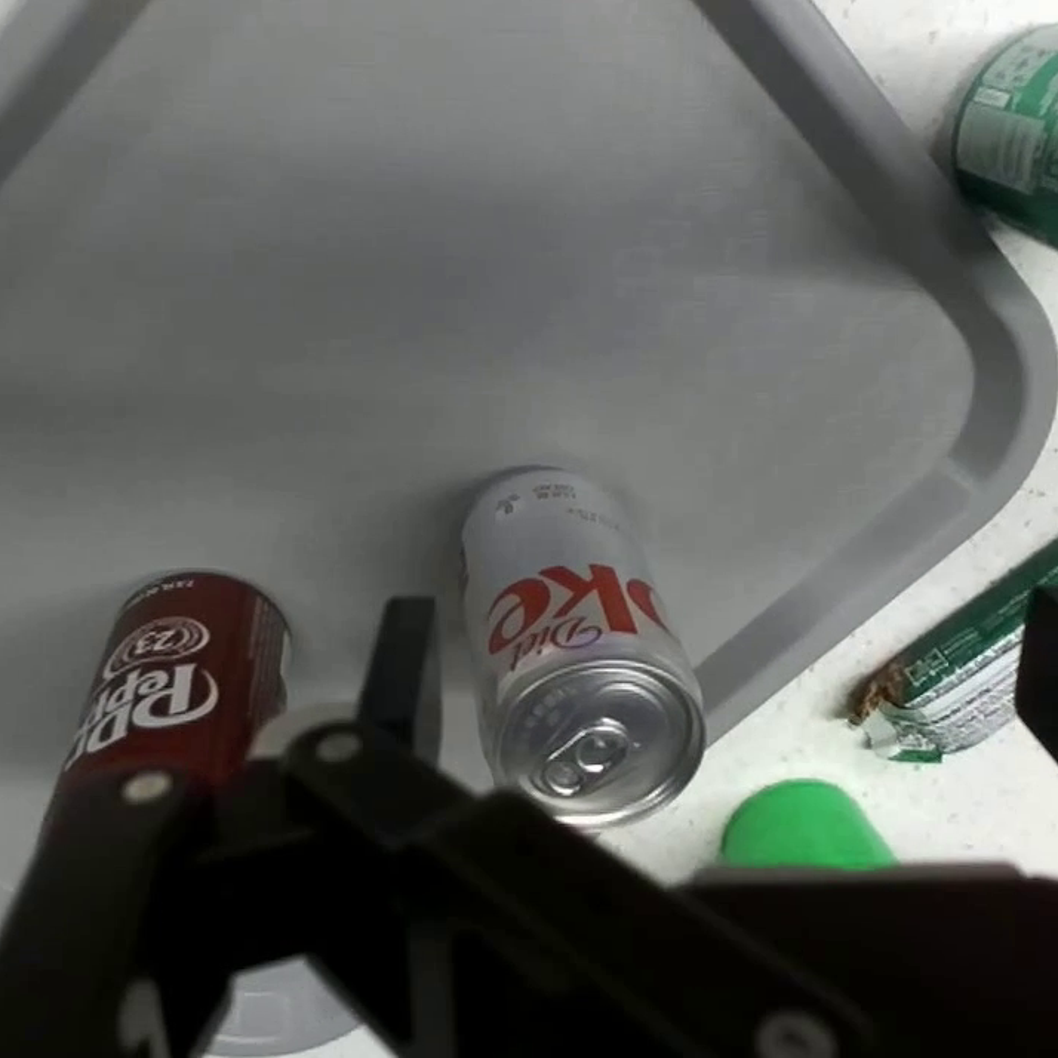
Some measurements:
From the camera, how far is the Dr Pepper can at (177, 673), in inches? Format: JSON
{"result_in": 11.6}
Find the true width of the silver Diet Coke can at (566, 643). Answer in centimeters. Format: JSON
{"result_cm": 5.3}
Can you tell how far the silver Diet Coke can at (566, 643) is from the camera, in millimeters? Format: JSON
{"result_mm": 262}
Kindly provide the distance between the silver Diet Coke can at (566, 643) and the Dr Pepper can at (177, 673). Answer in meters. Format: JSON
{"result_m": 0.111}
